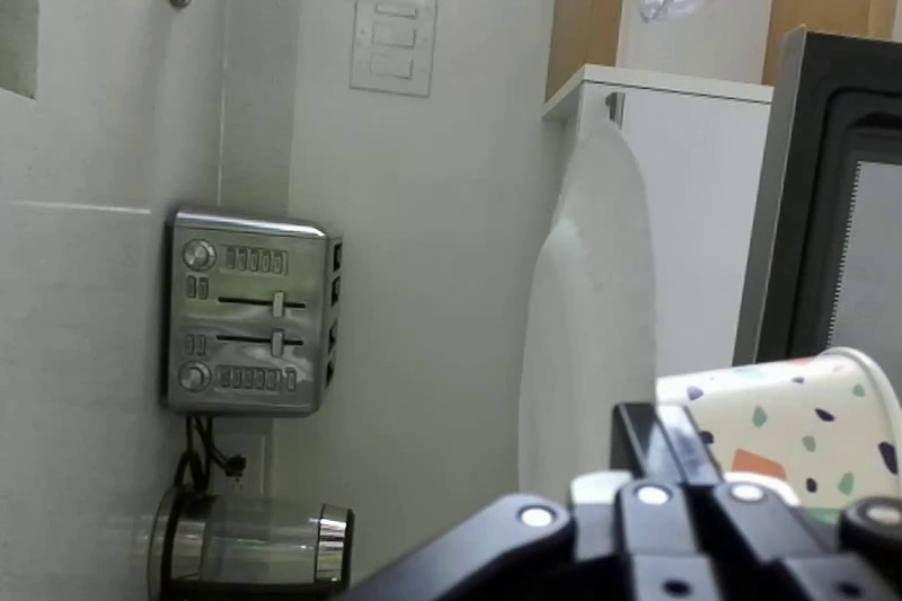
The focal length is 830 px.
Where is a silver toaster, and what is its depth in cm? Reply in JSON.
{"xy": [254, 300], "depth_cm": 100.1}
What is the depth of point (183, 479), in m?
1.16
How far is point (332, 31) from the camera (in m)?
1.25
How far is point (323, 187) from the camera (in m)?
1.28
